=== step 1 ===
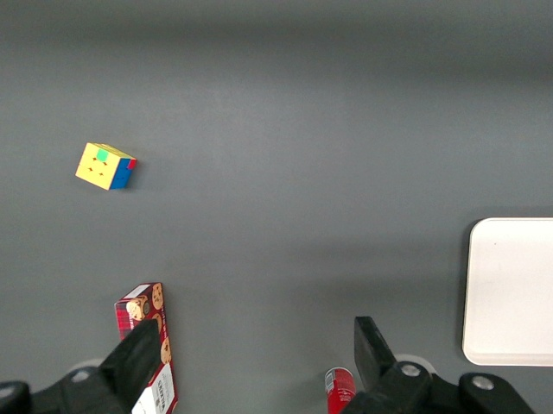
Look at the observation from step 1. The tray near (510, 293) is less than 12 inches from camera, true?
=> No
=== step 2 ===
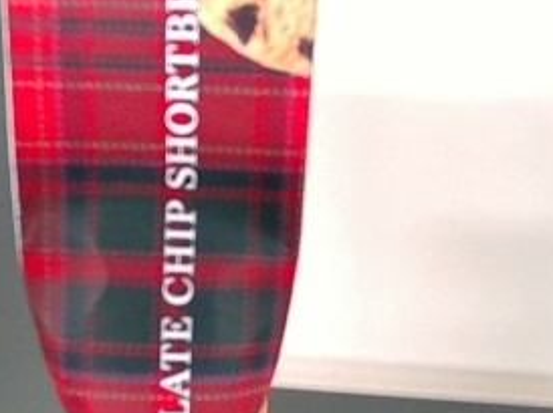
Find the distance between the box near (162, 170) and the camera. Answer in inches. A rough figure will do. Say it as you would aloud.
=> Four inches
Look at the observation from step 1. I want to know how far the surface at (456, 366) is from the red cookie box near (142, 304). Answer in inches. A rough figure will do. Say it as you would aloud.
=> Twenty-two inches
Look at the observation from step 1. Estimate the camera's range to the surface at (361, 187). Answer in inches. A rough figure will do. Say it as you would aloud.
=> Twenty-two inches
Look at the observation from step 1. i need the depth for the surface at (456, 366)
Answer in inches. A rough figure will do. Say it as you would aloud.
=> Twenty-four inches
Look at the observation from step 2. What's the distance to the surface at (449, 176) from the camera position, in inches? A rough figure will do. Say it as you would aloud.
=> Nineteen inches
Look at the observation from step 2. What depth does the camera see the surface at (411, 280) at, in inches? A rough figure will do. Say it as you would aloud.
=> Twenty inches
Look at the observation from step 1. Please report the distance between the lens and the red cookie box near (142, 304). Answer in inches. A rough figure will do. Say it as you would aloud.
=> Twenty-one inches
